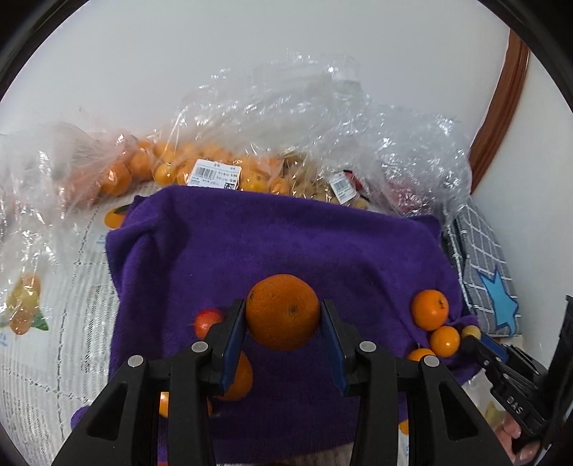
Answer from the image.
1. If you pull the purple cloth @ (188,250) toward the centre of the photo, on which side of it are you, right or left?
right
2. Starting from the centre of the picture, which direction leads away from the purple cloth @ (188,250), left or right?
right
